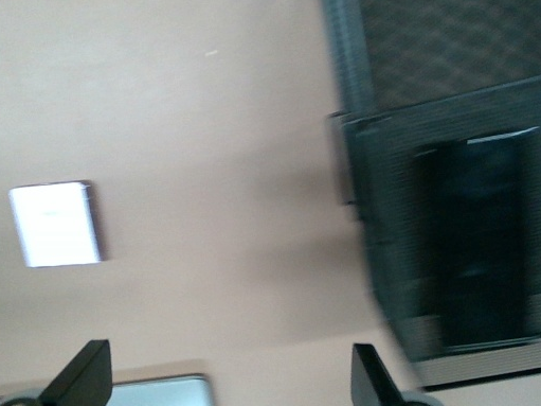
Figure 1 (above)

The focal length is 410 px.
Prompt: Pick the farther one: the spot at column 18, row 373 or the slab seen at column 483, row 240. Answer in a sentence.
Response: The spot at column 18, row 373 is further away.

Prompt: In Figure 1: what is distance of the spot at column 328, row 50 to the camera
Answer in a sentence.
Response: Its depth is about 38.6 cm.

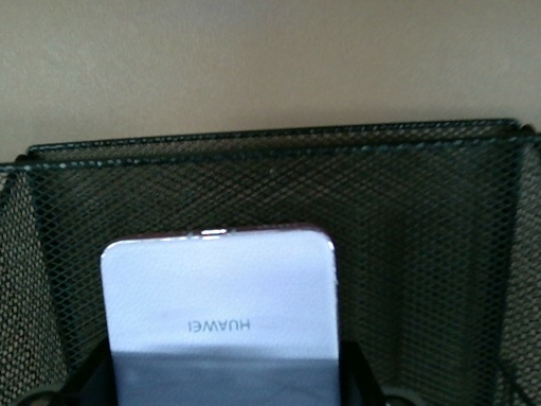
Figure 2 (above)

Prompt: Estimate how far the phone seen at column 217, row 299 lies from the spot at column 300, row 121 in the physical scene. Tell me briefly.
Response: Close to 10.7 cm.

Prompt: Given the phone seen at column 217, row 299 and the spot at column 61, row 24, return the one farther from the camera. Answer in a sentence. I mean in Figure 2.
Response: That would be the spot at column 61, row 24.

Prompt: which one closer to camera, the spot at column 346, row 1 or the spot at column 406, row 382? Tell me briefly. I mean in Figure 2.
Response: The spot at column 346, row 1.

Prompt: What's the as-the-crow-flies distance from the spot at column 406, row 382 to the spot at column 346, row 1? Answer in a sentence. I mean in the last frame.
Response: It comes to 20.8 cm.

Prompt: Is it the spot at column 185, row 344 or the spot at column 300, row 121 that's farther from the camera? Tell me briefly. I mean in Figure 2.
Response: Farther: the spot at column 300, row 121

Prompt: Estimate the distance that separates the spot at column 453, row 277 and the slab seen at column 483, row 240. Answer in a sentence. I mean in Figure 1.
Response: It comes to 3.4 cm.

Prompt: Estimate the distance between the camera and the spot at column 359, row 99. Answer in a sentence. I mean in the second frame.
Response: The camera is 19.9 cm from the spot at column 359, row 99.

